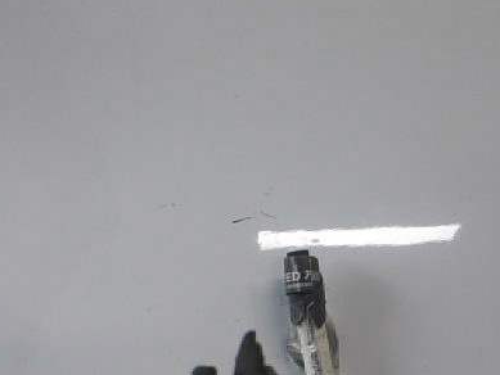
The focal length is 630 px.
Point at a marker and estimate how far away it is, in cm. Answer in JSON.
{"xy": [316, 346], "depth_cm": 34.3}
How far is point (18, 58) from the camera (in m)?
0.37
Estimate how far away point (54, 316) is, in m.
0.37
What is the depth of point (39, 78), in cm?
37.1
